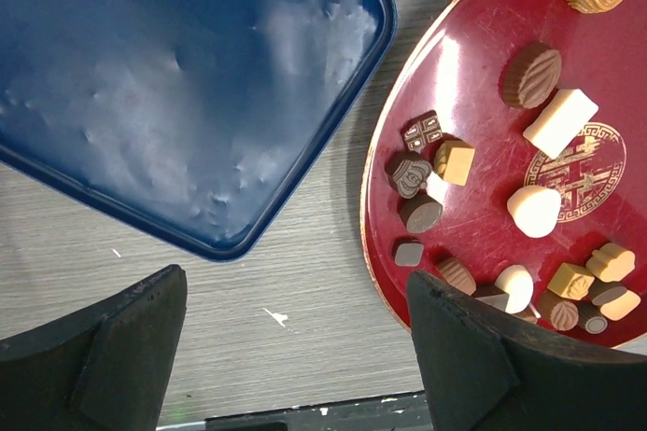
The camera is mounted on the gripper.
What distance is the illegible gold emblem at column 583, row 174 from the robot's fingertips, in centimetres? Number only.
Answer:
23.1
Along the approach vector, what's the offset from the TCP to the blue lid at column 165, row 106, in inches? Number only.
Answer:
4.5
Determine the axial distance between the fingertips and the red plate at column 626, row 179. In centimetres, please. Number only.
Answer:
11.8
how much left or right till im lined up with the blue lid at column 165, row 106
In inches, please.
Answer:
2.9 left
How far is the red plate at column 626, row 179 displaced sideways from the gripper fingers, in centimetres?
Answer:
22.6 right
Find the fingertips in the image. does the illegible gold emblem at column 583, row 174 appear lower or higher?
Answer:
higher
